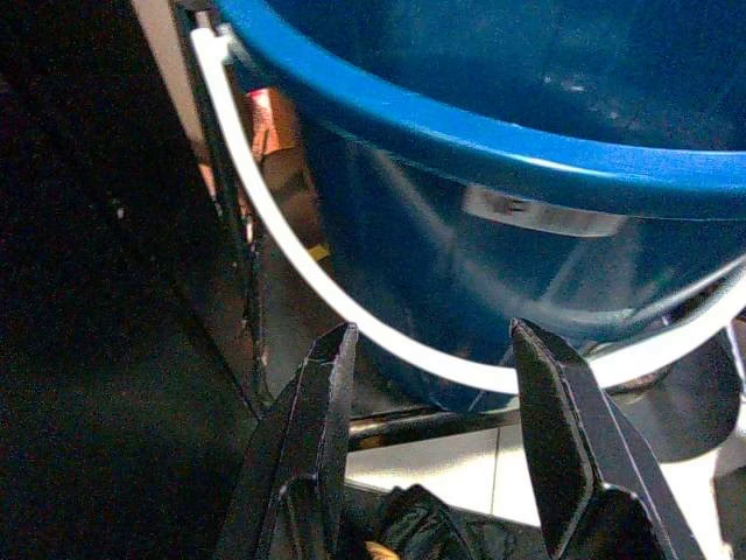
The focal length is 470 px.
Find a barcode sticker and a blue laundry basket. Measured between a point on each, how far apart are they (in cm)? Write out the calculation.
Barcode sticker: pixel (483, 203), depth ≈ 16.2 cm
Blue laundry basket: pixel (532, 160), depth ≈ 12.8 cm
Difference across the image ≈ 0.9 cm
Depth difference = 16.2 - 12.8 = 3.4 cm
Total distance = √(difference across the image² + depth difference²) = √(0.9² + 3.4²) = 3.5 cm
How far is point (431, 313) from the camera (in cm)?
25.7
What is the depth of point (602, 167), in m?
0.126
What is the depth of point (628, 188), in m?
0.126
